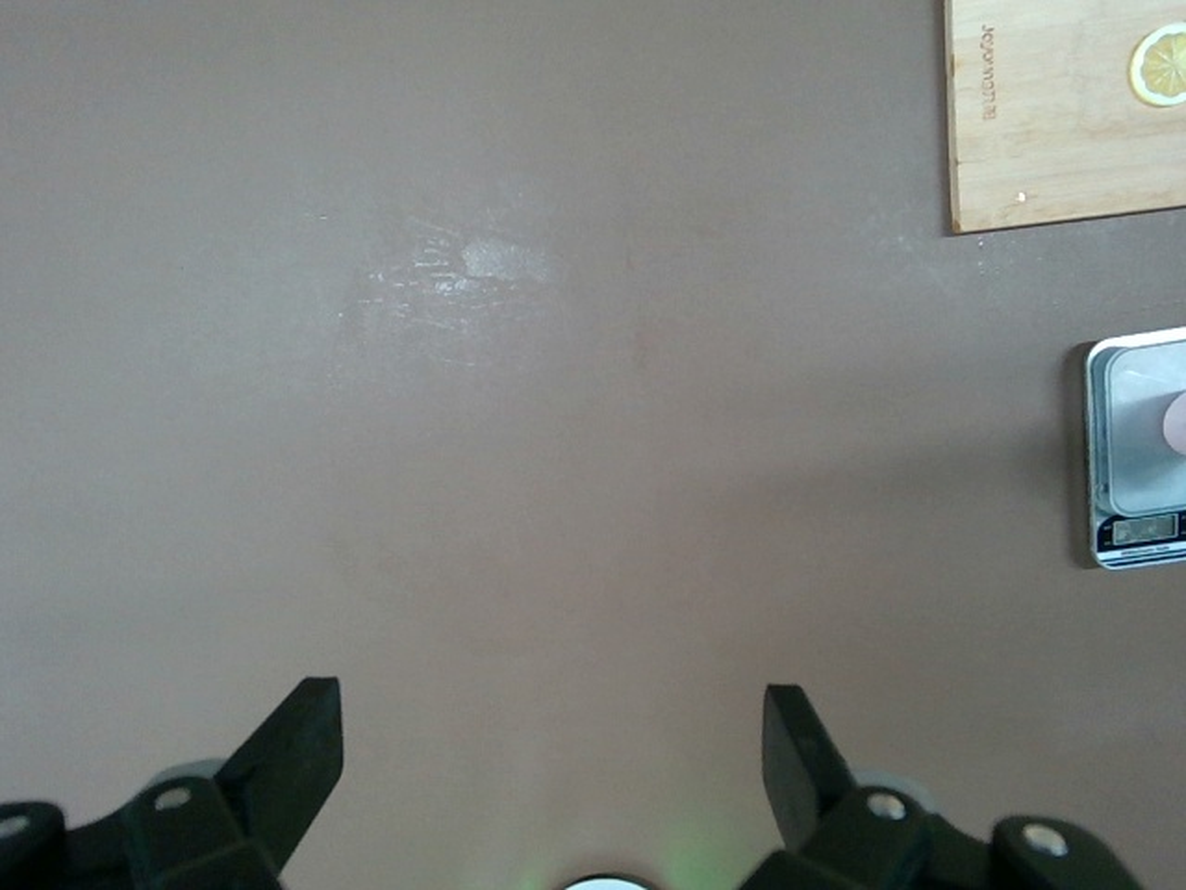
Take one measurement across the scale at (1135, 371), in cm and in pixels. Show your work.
Real size ~ 20.3 cm
Opposite edges: (1135, 336), (1135, 566)
Size in the image = 566 - 336 = 230 px
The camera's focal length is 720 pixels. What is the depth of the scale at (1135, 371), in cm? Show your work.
Depth = focal length * real size / size in the image = 720 * 20.3 / 230 = 63.5 cm
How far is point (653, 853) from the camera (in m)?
0.708
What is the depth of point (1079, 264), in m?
0.602
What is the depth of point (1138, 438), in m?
0.590
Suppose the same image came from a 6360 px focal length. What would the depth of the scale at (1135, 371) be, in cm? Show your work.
Depth = focal length * real size / size in the image = 6360 * 20.3 / 230 = 561.3 cm
